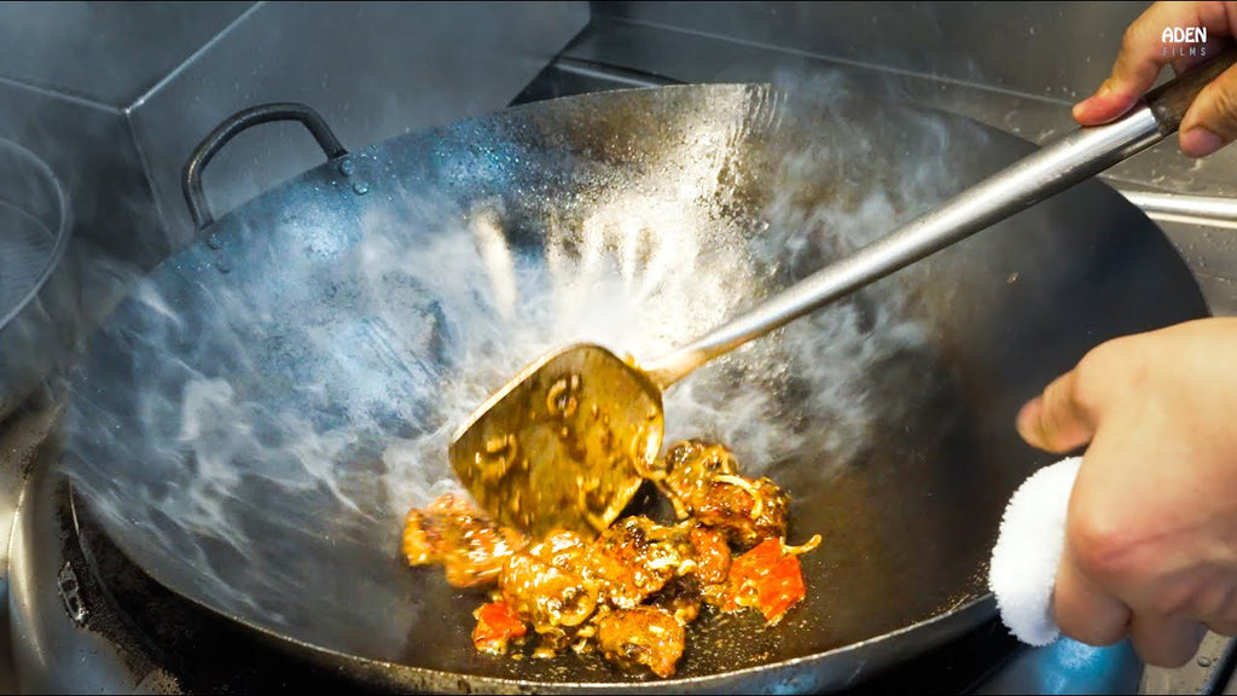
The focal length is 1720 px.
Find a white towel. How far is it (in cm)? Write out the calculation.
Pixel: (1033, 551)
Opposite edges: (1018, 638), (1047, 467)
Size in the image = sqrt((1047 - 1018)^2 + (638 - 467)^2) = 173 px
Real size ≈ 5.8 cm
Depth = focal length * real size / size in the image = 1720 * 5.8 / 173 = 57.7 cm
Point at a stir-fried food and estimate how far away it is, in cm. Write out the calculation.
Pixel: (622, 567)
Opposite edges: (411, 563), (819, 538)
Size in the image = sqrt((819 - 411)^2 + (563 - 538)^2) = 409 px
Real size ≈ 16.2 cm
Depth = focal length * real size / size in the image = 1720 * 16.2 / 409 = 68.1 cm
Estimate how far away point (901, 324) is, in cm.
78.7
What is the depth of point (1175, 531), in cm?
55.4
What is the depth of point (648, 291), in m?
0.837
